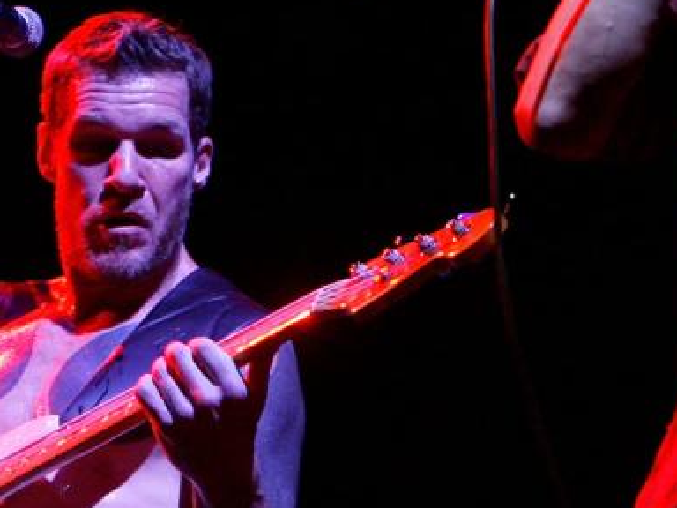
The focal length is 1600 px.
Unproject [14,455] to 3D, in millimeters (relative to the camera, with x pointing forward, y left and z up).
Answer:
(3130, 638, -397)

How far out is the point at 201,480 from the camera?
2.92 m

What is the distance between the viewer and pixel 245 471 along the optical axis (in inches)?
115

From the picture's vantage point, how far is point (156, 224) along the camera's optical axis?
3657 mm

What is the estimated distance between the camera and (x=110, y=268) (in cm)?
363

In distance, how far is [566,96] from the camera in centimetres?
209

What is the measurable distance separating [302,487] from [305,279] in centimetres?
55

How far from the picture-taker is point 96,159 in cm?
375

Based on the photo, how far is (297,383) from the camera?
11.1 feet

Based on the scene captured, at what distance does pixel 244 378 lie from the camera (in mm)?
2852

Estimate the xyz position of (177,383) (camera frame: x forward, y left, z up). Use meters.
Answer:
(2.85, 0.29, -0.23)

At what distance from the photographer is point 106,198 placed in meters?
3.67

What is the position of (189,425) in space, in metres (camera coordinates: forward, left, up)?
(2.85, 0.27, -0.31)

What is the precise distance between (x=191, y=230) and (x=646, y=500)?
2.53m
